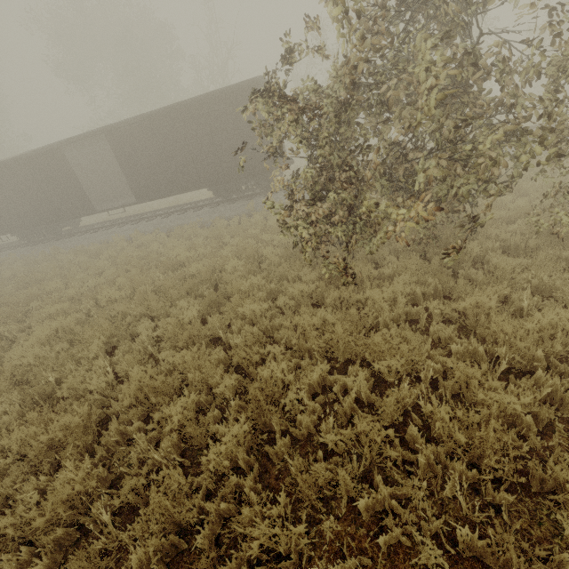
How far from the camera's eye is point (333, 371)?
15.4ft

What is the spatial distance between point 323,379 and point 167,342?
338cm

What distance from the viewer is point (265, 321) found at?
5.89m

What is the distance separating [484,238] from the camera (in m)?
6.50

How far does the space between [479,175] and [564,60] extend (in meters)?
2.26

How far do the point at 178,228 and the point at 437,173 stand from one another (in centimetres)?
1133

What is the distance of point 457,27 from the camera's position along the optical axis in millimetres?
4707

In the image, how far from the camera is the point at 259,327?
579 cm

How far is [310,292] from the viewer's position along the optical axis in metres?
6.20

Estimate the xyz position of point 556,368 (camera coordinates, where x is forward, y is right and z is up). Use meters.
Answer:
(3.74, 3.57, -1.10)

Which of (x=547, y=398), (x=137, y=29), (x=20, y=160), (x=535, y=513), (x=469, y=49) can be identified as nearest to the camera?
(x=535, y=513)

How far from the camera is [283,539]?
2613 mm

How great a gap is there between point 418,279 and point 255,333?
3.55 m

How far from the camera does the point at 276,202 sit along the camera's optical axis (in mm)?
12977

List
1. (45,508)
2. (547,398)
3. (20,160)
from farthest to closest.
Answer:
(20,160) → (547,398) → (45,508)

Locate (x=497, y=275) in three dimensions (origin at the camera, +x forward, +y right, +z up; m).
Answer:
(5.22, 3.91, 0.17)

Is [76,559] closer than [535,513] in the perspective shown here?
No

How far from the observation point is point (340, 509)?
3041 mm

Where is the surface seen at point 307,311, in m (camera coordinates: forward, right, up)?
(5.46, 0.44, -0.52)

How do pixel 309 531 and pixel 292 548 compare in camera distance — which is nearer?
pixel 292 548

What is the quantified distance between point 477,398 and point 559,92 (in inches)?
198

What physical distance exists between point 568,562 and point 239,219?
13316 mm
